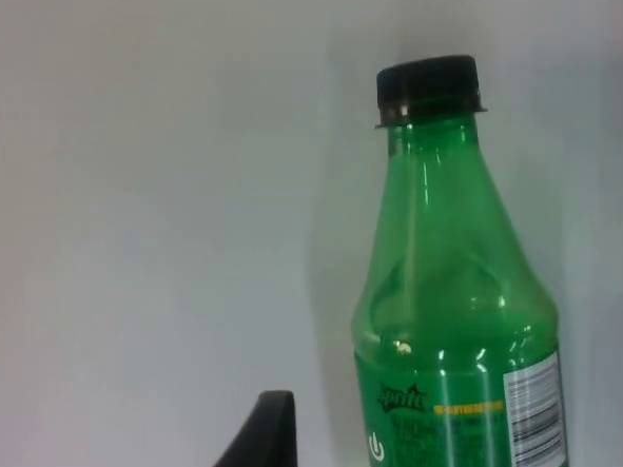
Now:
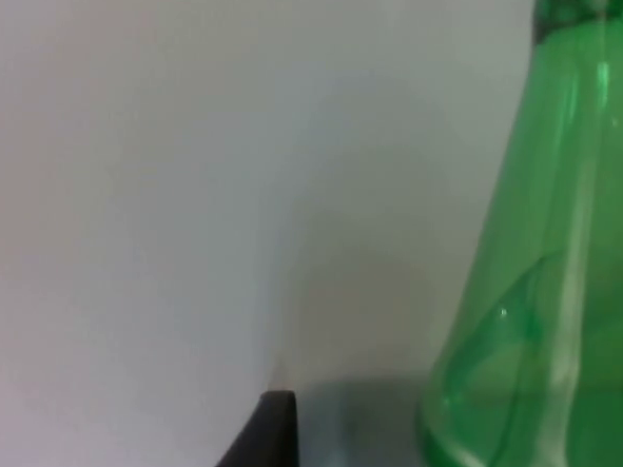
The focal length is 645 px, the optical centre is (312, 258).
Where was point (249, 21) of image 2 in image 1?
[255, 142]
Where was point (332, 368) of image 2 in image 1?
[309, 316]
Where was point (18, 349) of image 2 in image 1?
[144, 317]
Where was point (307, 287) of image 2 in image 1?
[293, 274]
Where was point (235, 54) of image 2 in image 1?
[249, 158]
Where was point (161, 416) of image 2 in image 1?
[220, 348]
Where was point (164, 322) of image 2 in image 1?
[220, 297]
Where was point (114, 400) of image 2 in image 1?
[195, 341]
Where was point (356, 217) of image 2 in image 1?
[317, 236]
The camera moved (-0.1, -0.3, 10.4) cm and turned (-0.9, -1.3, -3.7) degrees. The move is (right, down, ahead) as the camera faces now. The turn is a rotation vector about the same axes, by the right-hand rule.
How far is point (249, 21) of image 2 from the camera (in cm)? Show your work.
Same point in image 1: (255, 142)
Lens distortion: small
With the camera's turn undone = (255, 142) rotated by (0.9, 1.3, 3.7) degrees = (277, 129)
Disparity in y = 129 - 21 = 108 px
Pixels from centre = 129 - 258 = -129 px
Depth = (focal length * move down - pixels from centre * move ahead) / disparity = (645 * (-0.3) - (-129) * 10.4) / 108 = (-193.5 - (-1341.6)) / 108 = 1148.1 / 108 = 10.6 cm
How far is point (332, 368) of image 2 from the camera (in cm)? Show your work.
Same point in image 1: (309, 316)
Lens distortion: small
With the camera's turn undone = (309, 316) rotated by (0.9, 1.3, 3.7) degrees = (320, 306)
Disparity in y = 306 - 368 = -62 px
Pixels from centre = 306 - 258 = 48 px
Depth = (focal length * move down - pixels from centre * move ahead) / disparity = (645 * (-0.3) - 48 * 10.4) / (-62) = (-193.5 - 499.2) / (-62) = -692.7 / (-62) = 11.2 cm
